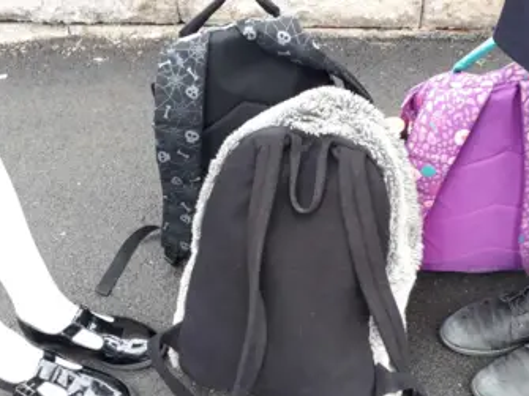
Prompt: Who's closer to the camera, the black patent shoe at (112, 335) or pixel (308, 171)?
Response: pixel (308, 171)

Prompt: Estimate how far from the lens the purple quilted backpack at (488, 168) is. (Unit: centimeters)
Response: Estimated at 165.5 centimeters.

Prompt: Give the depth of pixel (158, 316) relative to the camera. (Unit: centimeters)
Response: Around 180.5 centimeters.

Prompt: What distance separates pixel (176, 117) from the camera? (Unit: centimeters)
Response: Pixel (176, 117) sits about 164.6 centimeters away.

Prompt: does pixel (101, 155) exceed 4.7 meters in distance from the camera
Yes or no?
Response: no

